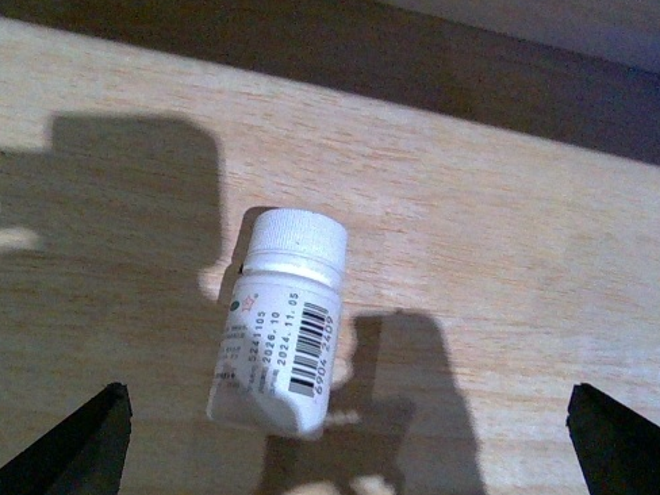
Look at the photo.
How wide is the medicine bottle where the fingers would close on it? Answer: 27 mm
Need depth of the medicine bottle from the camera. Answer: 128 mm
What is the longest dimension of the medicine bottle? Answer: 56 mm
